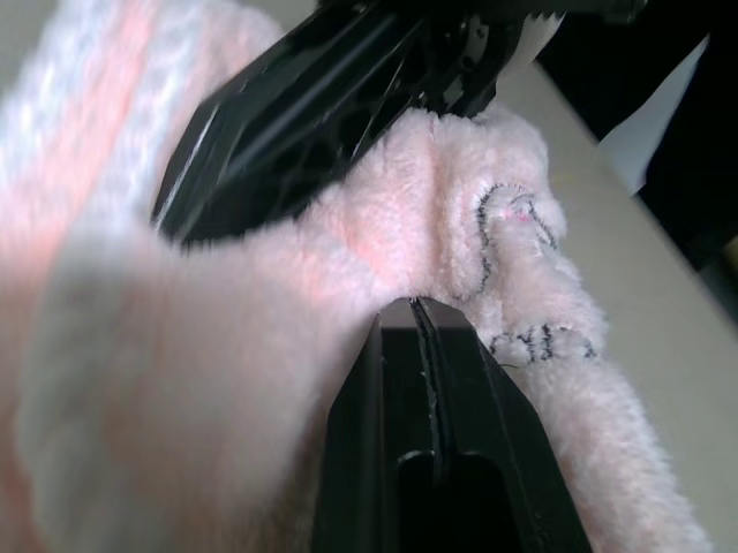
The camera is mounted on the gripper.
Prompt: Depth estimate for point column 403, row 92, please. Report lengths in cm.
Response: 10.7 cm

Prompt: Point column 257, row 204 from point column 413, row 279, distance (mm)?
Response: 37 mm

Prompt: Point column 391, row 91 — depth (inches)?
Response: 4.1 in

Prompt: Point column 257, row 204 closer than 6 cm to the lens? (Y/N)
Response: N

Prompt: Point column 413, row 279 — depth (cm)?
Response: 10.2 cm

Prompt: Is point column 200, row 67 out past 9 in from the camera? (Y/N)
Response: N

